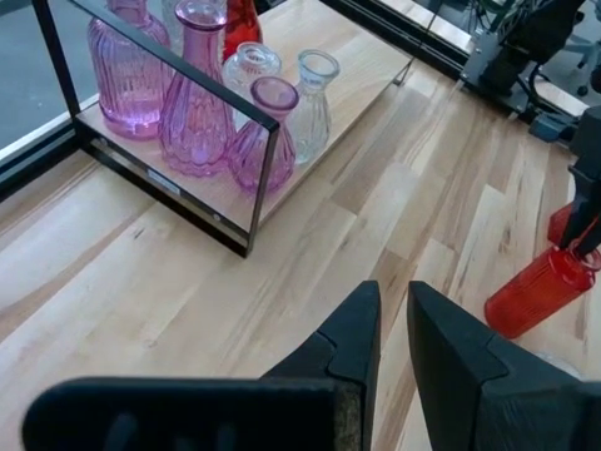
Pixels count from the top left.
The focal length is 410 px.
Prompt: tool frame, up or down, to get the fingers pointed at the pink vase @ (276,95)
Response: Move up.

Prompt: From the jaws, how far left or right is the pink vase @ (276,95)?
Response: It comes to 76 millimetres to the left.

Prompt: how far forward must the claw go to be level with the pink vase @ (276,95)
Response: The pink vase @ (276,95): 229 millimetres.

